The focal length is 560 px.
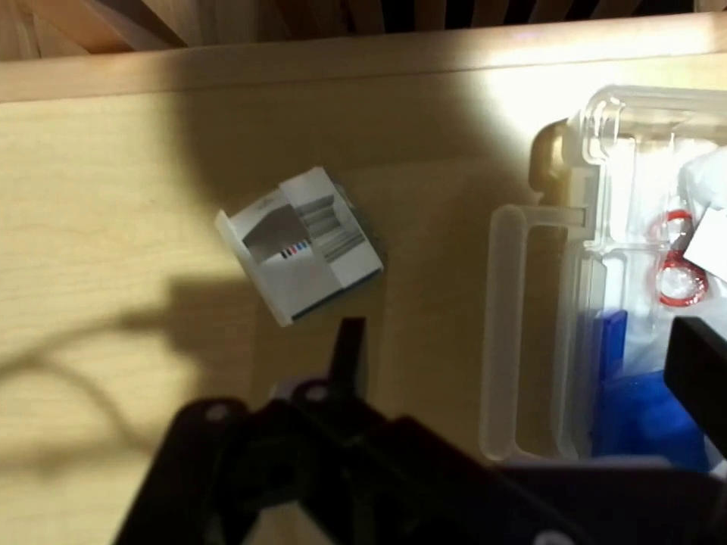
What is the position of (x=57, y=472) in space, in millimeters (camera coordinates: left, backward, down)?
(184, -352, 121)

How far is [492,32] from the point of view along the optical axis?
30.2 cm

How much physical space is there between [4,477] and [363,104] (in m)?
0.31

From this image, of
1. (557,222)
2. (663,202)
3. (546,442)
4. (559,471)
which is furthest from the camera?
(546,442)

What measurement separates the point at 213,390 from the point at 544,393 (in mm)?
197

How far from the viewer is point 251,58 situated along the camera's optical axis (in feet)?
1.03

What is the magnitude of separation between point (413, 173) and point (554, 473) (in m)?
0.24

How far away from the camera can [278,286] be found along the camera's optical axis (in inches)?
9.40

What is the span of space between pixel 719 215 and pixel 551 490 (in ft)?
0.87

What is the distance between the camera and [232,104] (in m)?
0.32

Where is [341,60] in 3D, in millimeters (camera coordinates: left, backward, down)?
(12, -310, -117)

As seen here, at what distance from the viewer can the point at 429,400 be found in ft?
1.08

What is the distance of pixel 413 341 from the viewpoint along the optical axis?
326 mm

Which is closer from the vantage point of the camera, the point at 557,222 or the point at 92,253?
the point at 557,222

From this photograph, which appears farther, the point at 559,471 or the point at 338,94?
the point at 338,94

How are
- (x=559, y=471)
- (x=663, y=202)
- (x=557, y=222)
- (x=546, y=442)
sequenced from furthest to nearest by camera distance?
1. (x=546, y=442)
2. (x=663, y=202)
3. (x=557, y=222)
4. (x=559, y=471)

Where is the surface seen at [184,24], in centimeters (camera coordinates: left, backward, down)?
(35.2, -113.8, -49.2)

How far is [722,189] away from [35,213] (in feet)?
1.26

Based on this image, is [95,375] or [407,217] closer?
[407,217]

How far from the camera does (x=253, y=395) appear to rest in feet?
1.11

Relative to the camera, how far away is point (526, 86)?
30.3 centimetres

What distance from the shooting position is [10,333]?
0.34 m

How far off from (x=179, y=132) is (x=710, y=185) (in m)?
0.29
